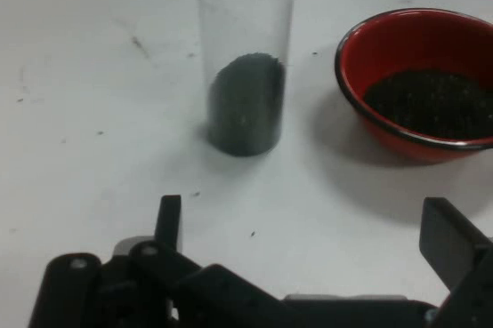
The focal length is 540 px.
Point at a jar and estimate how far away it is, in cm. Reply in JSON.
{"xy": [246, 36], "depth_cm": 34.2}
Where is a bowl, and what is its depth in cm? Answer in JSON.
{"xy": [385, 43], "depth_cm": 46.3}
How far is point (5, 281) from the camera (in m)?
0.38
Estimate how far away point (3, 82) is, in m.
0.52
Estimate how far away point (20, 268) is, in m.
0.38
